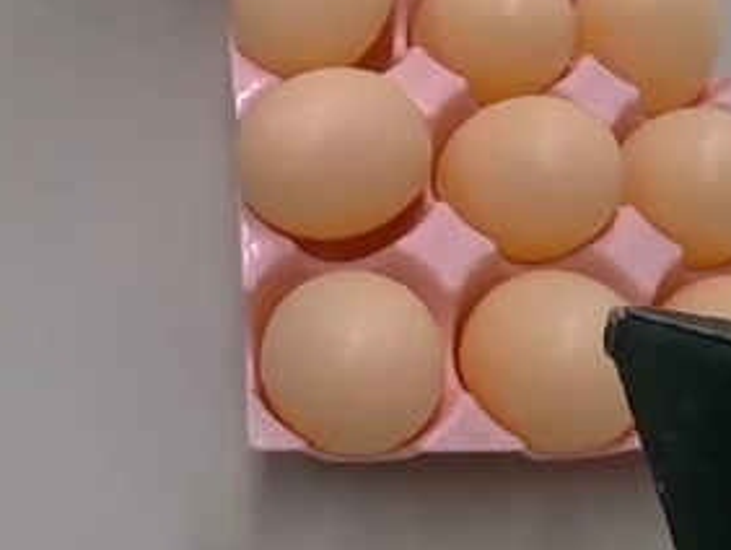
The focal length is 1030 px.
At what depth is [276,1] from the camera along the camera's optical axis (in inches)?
10.07

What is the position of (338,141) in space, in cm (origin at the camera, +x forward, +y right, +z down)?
(22.8, -0.6, -3.0)

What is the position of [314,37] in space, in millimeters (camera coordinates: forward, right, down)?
(253, -13, -59)

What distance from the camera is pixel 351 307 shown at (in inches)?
8.49

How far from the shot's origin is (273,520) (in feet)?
0.736

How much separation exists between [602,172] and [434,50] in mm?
55

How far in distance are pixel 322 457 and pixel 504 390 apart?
0.134 ft

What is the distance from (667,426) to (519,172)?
0.149 meters

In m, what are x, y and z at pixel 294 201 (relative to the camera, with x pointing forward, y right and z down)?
(0.227, -0.016, -0.016)

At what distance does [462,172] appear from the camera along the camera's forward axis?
9.82 inches

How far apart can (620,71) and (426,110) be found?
0.188 feet

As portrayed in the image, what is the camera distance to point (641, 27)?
275 mm

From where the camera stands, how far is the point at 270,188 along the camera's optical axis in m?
0.228

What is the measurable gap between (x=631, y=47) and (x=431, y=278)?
9.0 centimetres

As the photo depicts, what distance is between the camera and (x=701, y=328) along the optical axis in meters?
0.093

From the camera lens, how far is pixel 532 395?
0.219m

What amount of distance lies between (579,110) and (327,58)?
61 millimetres

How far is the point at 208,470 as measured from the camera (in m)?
0.228
